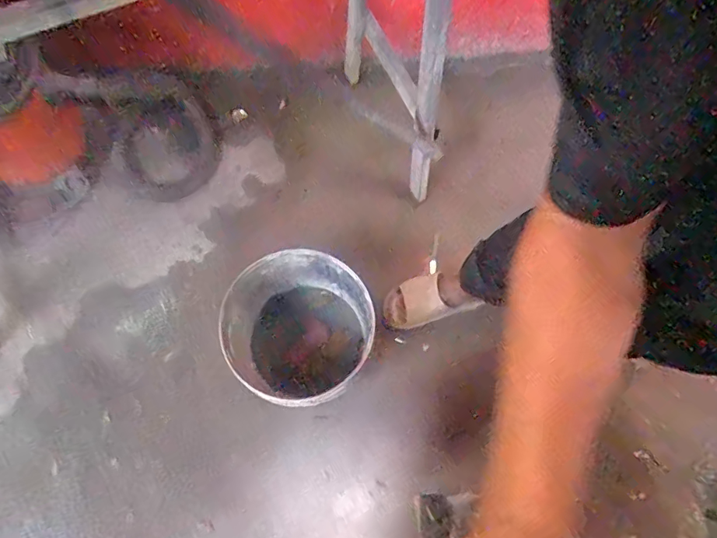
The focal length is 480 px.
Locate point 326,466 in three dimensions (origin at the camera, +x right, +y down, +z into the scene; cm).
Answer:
(-7.6, 46.1, 113.1)

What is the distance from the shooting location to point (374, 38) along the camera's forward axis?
1.269 metres

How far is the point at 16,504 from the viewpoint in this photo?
1100 millimetres

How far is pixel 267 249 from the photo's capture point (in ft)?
5.392

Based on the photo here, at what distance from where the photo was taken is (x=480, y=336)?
121.3 cm

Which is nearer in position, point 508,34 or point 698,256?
point 698,256

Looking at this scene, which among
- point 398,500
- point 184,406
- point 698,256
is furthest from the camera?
point 184,406

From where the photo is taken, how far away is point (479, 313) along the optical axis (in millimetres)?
1213

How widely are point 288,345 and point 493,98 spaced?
870mm

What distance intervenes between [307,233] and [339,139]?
0.371m

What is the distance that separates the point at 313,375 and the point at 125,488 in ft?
1.686

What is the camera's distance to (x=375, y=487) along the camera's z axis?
112.5cm

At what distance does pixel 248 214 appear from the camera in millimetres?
1469

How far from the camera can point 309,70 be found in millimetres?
1180

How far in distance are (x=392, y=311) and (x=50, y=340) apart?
888mm

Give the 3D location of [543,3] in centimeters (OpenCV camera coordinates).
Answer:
(48.2, -69.0, 125.6)

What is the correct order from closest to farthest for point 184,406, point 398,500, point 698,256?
point 698,256 < point 398,500 < point 184,406

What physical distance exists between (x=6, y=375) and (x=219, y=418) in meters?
0.507

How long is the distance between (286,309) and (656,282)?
2.857 ft

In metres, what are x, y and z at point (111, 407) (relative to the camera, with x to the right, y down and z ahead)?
(-0.611, 0.343, 1.195)

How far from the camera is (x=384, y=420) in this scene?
3.879 feet

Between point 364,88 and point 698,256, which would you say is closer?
point 698,256
